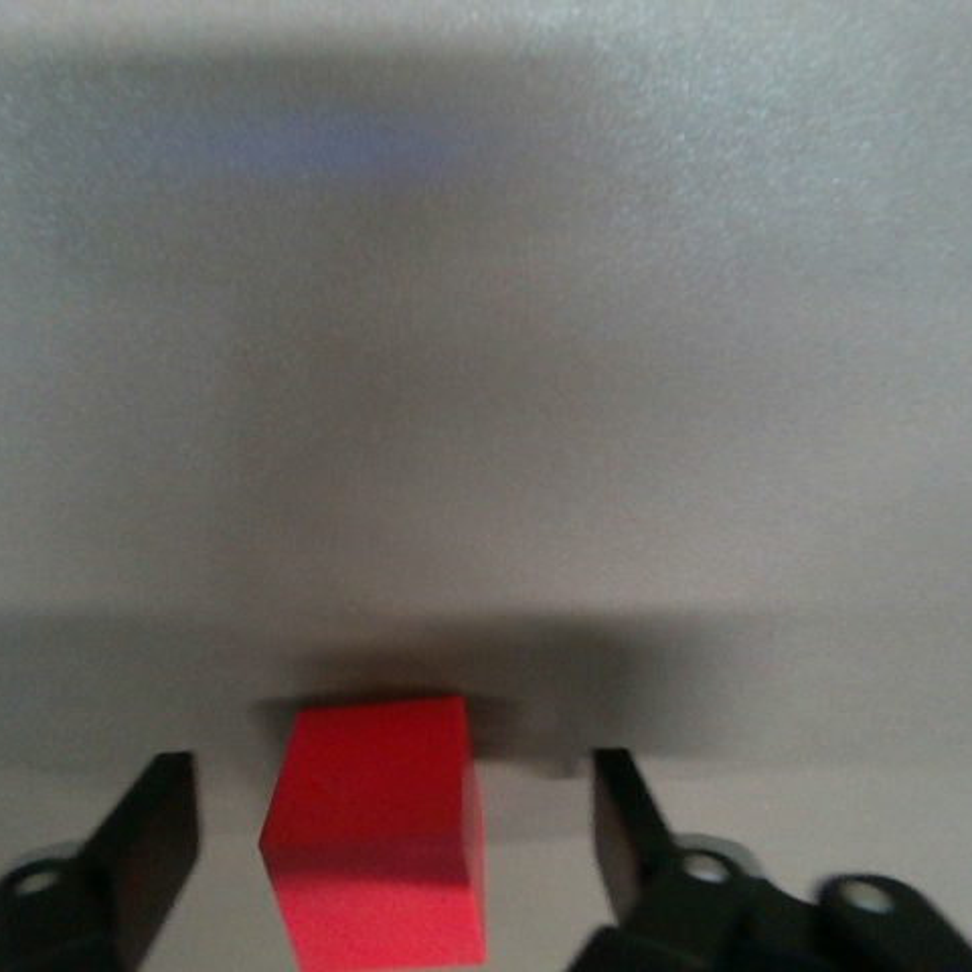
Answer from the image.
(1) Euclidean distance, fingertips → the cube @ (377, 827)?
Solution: 0.037 m
